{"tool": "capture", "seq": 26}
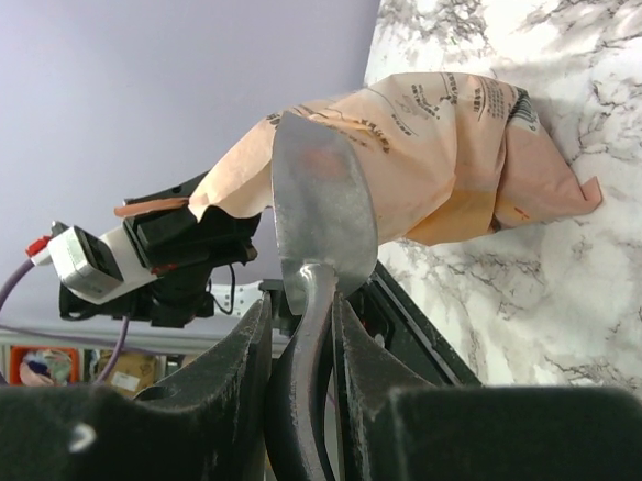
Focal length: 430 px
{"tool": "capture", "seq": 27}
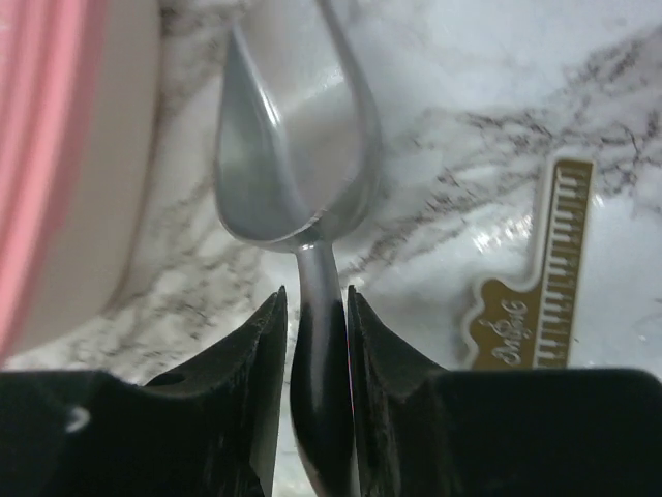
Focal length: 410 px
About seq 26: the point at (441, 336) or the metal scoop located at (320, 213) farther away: The point at (441, 336)
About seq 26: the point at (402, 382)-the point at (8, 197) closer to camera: The point at (402, 382)
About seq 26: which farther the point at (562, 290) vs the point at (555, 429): The point at (562, 290)
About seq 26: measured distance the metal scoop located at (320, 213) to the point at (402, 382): 10.0 cm
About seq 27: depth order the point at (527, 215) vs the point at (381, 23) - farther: The point at (381, 23)
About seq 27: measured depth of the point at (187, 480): 5.6 cm
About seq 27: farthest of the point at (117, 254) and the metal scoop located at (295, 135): The point at (117, 254)
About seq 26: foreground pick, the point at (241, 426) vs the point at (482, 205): The point at (241, 426)
